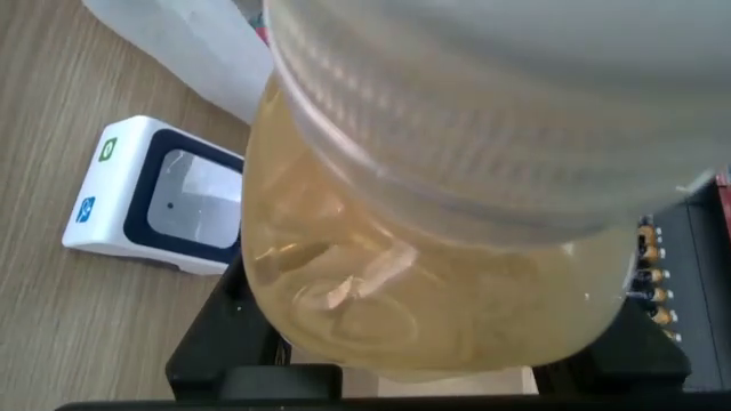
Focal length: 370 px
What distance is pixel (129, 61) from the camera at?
305 mm
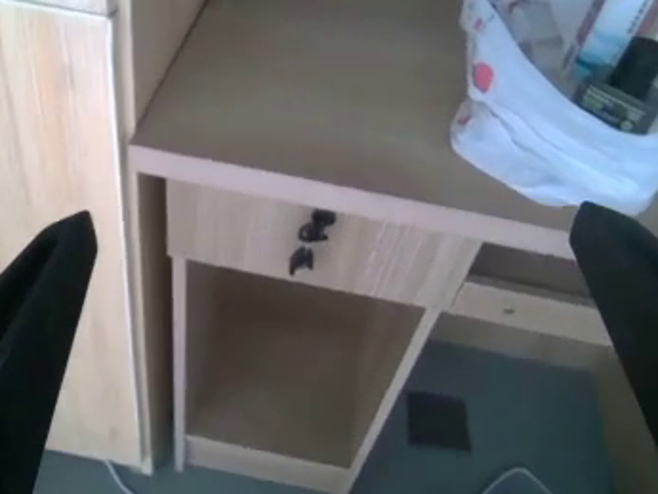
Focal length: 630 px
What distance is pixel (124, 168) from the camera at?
486 mm
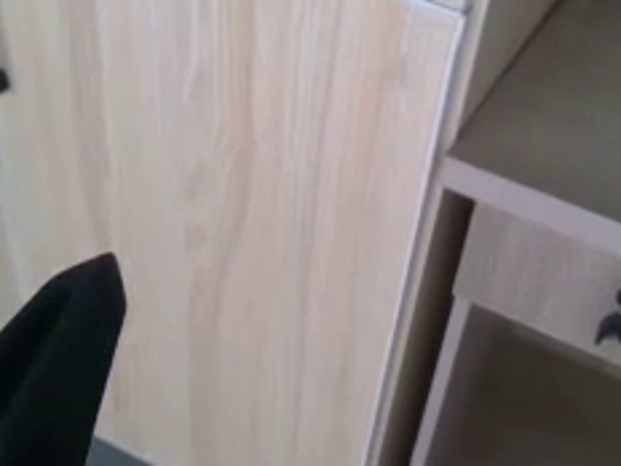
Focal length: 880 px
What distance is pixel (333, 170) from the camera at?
638 mm
